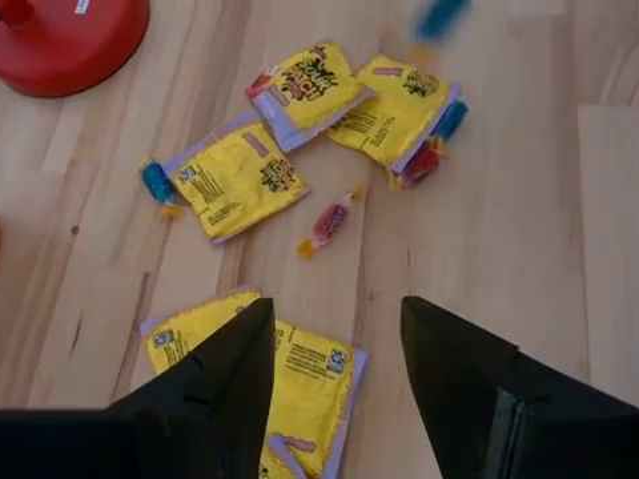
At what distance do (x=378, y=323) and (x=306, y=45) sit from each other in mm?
224

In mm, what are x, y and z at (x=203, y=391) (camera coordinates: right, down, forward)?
(-17, 22, 60)

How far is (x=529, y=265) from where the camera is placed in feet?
0.92

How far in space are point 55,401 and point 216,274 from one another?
13.3 cm

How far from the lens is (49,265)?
299 millimetres

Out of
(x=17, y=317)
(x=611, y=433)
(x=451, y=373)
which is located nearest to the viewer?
(x=611, y=433)

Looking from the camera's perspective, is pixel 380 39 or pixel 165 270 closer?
pixel 165 270

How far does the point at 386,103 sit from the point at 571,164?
131 mm

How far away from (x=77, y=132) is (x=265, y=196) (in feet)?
0.55

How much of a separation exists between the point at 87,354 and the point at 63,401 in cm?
3.2

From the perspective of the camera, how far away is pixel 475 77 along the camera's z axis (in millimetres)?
324

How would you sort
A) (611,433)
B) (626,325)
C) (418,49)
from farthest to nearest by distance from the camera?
1. (418,49)
2. (626,325)
3. (611,433)

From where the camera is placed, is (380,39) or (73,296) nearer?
(73,296)

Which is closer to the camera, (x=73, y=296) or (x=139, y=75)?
(x=73, y=296)

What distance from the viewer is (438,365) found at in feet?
0.28

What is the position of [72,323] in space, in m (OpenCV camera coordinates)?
(-0.170, 0.058, 0.284)

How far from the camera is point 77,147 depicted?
0.33 meters

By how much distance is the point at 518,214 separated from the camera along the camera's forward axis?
0.29 meters

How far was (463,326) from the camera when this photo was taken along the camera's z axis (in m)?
0.09

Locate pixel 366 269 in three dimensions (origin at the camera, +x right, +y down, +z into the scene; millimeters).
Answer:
(30, 20, 284)

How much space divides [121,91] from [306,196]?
0.18m

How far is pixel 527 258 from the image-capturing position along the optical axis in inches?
11.05

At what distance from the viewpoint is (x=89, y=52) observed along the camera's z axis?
1.075 feet
